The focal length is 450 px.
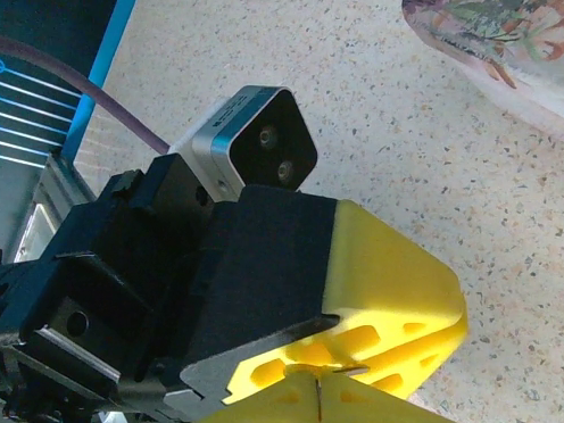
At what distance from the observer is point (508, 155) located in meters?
0.207

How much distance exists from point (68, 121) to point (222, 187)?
535 mm

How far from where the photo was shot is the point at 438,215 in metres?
0.227

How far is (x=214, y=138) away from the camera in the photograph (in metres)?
0.170

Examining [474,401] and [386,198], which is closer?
[474,401]

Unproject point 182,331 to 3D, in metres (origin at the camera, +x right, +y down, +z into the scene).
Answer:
(-0.027, 0.033, 0.122)

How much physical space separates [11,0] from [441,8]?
1.838 feet

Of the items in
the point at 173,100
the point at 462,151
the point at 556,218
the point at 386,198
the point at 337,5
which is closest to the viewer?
the point at 556,218

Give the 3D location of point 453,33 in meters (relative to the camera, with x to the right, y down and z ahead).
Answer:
(0.056, -0.058, 0.144)

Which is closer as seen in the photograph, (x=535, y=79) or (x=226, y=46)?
(x=535, y=79)

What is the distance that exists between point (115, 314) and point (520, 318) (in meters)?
0.168

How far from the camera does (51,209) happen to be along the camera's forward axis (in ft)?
1.966

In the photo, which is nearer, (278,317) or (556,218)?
(278,317)

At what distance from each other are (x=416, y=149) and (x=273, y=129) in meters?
0.100

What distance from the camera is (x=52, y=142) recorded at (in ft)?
2.073

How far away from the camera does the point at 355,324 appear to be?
0.100m

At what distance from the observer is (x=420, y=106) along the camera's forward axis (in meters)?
0.246

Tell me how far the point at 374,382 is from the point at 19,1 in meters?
0.609

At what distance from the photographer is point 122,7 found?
577 mm

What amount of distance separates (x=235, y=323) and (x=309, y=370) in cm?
2.1

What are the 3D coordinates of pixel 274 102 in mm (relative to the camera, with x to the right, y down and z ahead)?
(-3, -42, 177)

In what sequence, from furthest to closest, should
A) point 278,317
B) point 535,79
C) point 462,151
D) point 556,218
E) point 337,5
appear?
point 337,5 → point 462,151 → point 556,218 → point 535,79 → point 278,317

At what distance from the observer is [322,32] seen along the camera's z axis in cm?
31.0
